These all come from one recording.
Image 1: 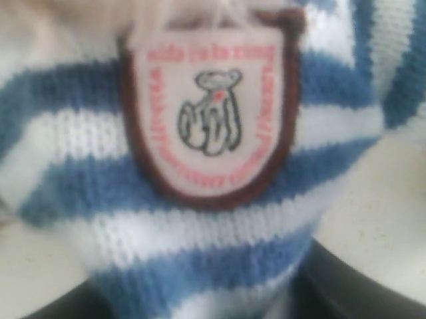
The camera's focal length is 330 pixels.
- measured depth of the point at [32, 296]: 0.158 m
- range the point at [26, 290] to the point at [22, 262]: 0.015 m
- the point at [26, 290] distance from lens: 0.157 m
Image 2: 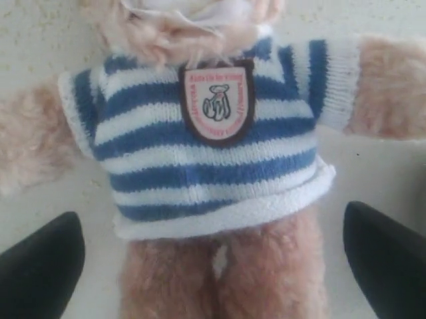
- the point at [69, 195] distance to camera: 0.218 m
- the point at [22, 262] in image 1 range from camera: 0.154 m
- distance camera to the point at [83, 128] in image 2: 0.152 m
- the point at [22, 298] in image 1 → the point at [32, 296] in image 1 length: 0.005 m
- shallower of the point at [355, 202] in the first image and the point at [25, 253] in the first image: The point at [25, 253] in the first image
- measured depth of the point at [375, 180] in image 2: 0.253 m
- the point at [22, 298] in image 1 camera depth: 0.157 m
